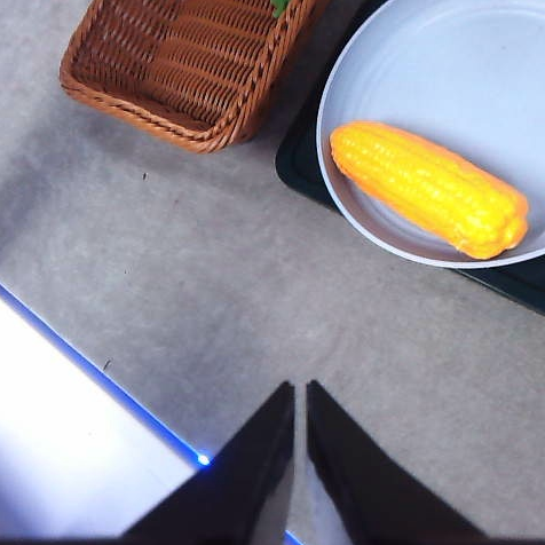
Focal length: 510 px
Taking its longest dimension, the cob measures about 5.3 inches.
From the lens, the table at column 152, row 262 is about 16.4 inches away.
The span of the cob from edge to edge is 1.8 inches.
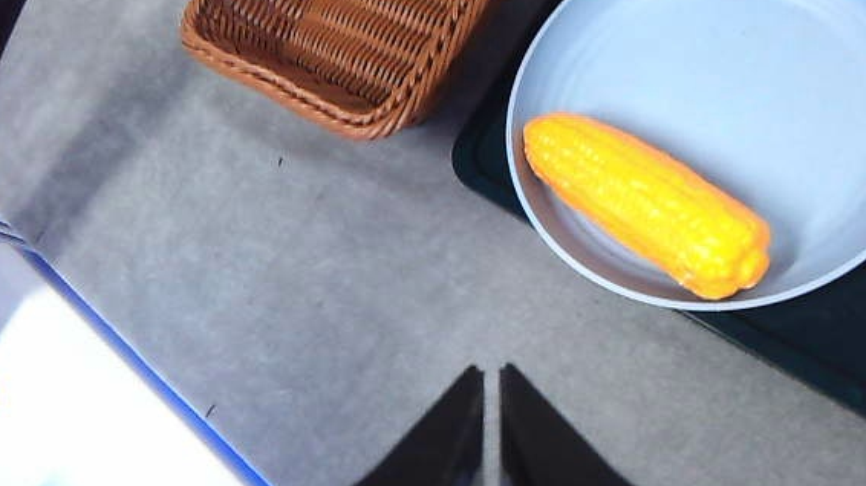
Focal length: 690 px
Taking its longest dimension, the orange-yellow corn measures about 5.3 inches.
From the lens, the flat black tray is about 11.7 inches away.
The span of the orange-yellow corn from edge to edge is 1.8 inches.
